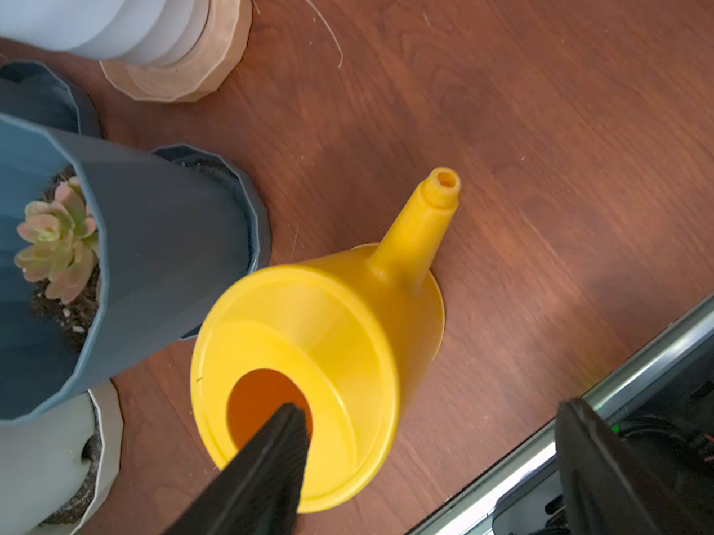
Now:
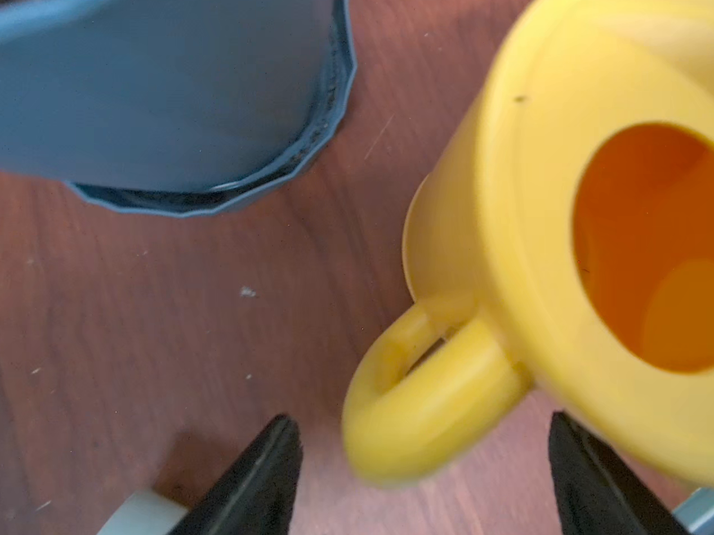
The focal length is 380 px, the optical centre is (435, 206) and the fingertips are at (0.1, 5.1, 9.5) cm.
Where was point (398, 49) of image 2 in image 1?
[289, 176]
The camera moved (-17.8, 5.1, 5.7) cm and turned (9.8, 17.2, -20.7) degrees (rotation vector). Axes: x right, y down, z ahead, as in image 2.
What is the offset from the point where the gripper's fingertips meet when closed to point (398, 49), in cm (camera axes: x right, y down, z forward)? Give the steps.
Match in image 1: (289, 176)
Lens distortion: small
Corrected for the turn = (289, 176) rotated by (-9.8, -17.2, 20.7) degrees = (154, 160)
Shift in x = 154 - 398 = -244 px
Pixels from centre = 154 - 435 = -281 px
Depth = (focal length * move right - pixels from centre * move ahead) / shift = (380 * (-17.8) - (-281) * 5.7) / (-244) = (-6764 - (-1601.7)) / (-244) = -5162.3 / (-244) = 21.2 cm
Right of the camera ≈ -2.1 cm
Down from the camera ≈ -8.2 cm
Offset = (right, down, depth) - fingertips = (-2.1, -8.2, 21.2) - (0.1, 5.1, 9.5) = (-2.2, -13.3, 11.7) cm
Between the fingers? no
